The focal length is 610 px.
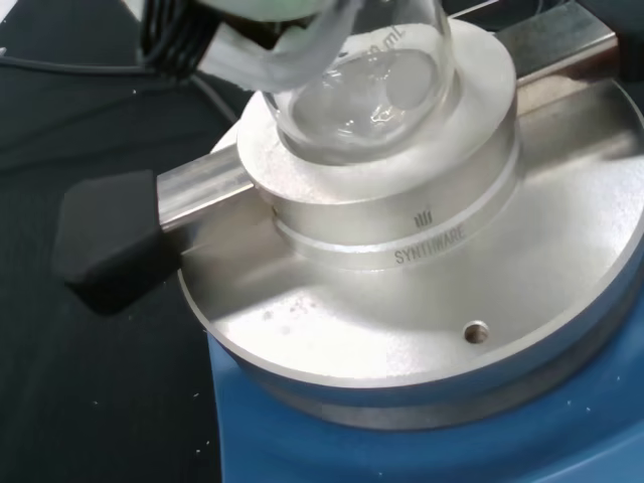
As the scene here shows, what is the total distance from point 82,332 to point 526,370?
24.5 cm

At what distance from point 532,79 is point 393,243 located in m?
0.059

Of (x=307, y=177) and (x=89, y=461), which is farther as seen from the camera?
(x=89, y=461)

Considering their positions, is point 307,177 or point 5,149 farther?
point 5,149

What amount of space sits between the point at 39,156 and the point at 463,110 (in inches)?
14.90

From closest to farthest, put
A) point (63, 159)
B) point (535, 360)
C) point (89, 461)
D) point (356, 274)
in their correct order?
point (535, 360) → point (356, 274) → point (89, 461) → point (63, 159)

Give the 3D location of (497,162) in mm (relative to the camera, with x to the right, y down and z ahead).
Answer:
(44, -21, 159)

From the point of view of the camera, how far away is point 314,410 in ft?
0.561

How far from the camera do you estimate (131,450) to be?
266mm

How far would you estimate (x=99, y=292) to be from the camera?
167 millimetres

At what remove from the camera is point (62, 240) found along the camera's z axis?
17.2cm

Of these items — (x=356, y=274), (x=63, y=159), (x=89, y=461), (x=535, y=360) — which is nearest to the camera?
(x=535, y=360)

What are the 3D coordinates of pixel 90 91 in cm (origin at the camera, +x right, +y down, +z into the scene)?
(-18.6, -12.0, 49.0)

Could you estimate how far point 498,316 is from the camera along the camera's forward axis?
148 millimetres

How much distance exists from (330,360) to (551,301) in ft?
0.181

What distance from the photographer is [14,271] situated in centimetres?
37.0

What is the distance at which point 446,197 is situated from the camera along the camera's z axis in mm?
153

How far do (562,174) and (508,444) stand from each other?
2.89 inches

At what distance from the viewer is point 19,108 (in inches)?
19.92

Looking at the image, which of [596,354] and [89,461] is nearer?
[596,354]

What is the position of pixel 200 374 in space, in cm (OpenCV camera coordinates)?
(-5.7, 6.1, 28.2)

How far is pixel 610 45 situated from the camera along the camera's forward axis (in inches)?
6.43

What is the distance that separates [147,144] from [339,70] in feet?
0.992
